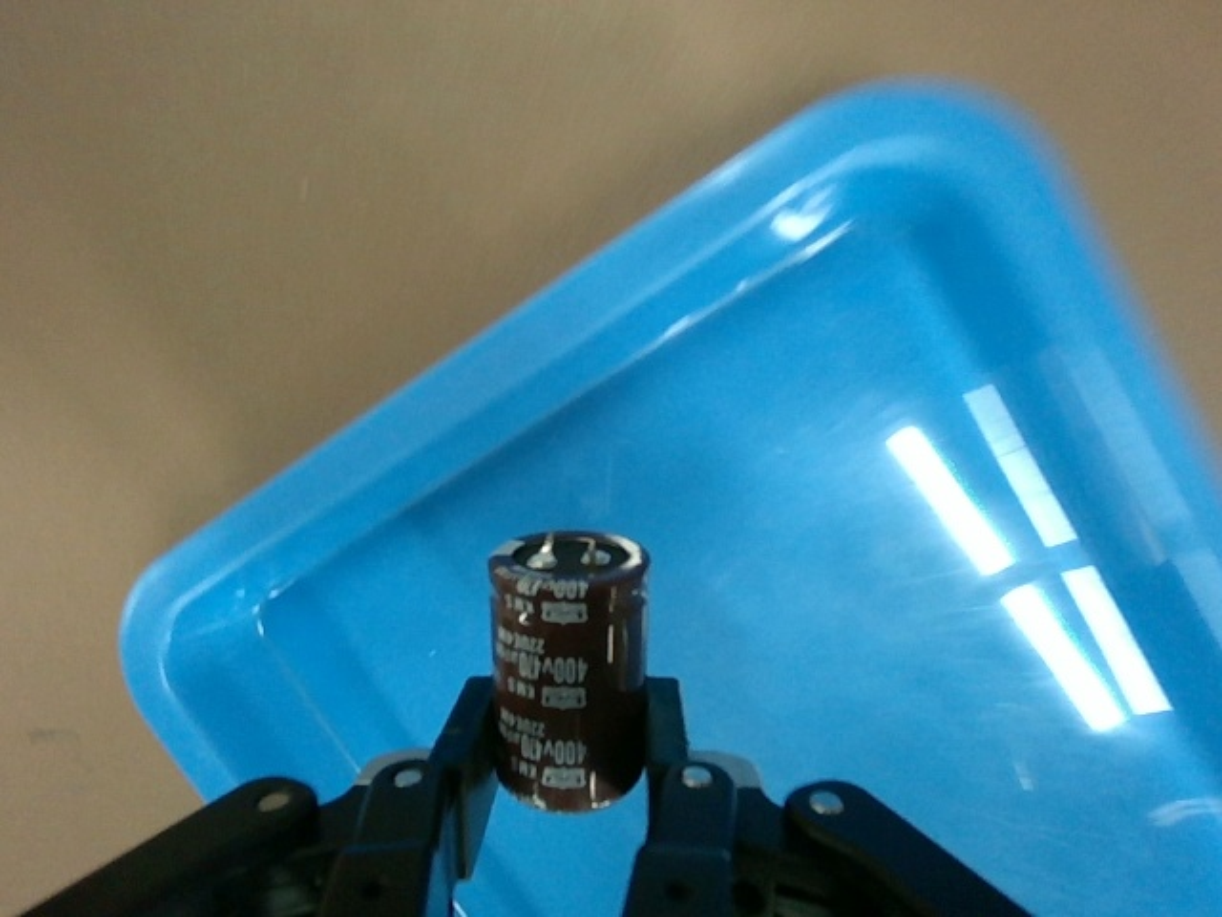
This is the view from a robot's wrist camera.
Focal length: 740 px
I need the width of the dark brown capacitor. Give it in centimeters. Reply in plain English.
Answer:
The real-world width of the dark brown capacitor is close to 2.7 centimeters.
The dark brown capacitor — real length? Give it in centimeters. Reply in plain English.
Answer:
End to end, the dark brown capacitor spans about 5.0 centimeters.
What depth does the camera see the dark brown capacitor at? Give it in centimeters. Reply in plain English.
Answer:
Measured from the camera, the dark brown capacitor is 12.4 centimeters away.
